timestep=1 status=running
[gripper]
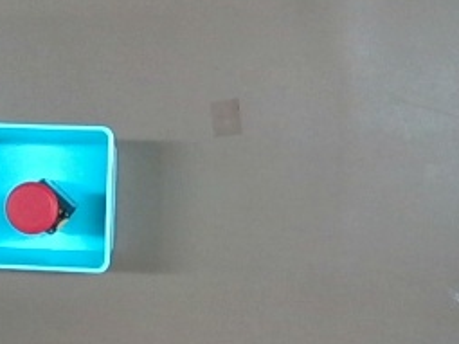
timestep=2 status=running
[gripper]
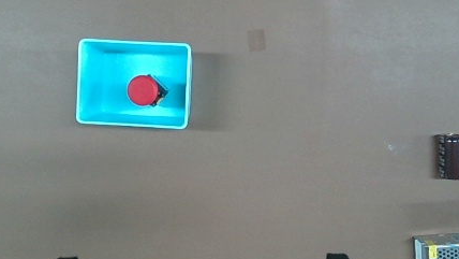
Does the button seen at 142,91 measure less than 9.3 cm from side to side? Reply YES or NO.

YES.

